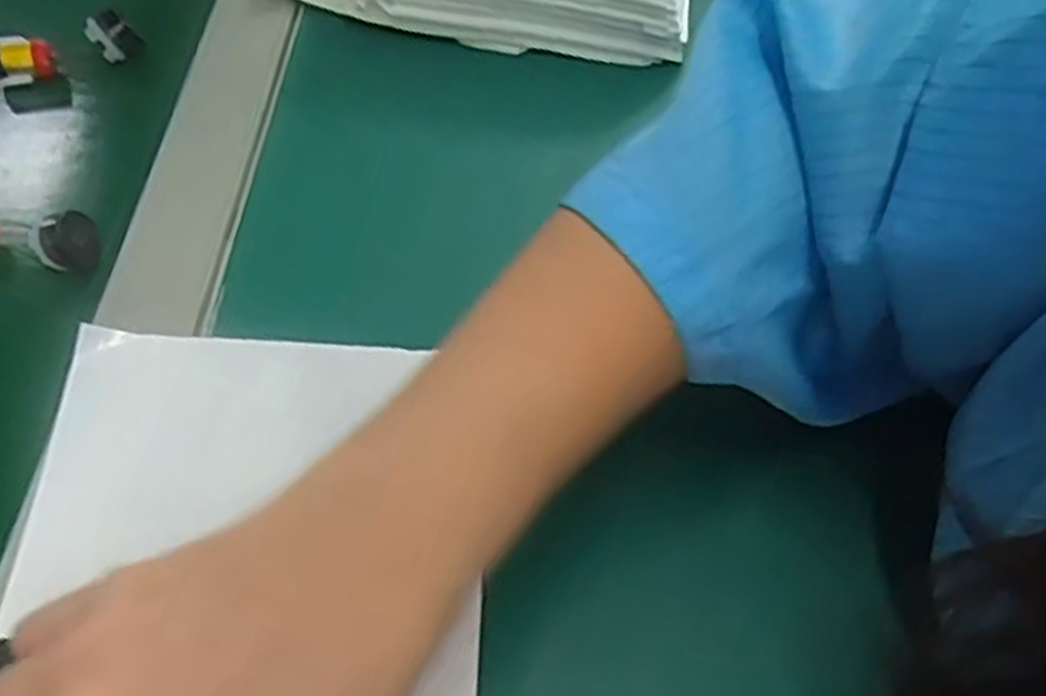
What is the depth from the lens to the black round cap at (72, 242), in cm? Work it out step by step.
Edges: (72, 209), (72, 274)
True size across the line of sight ≈ 2.5 cm
Apparent size = 274 - 209 = 65 px
Focal length ≈ 920 px
Depth = focal length * true size / apparent size = 920 * 2.5 / 65 = 35.4 cm
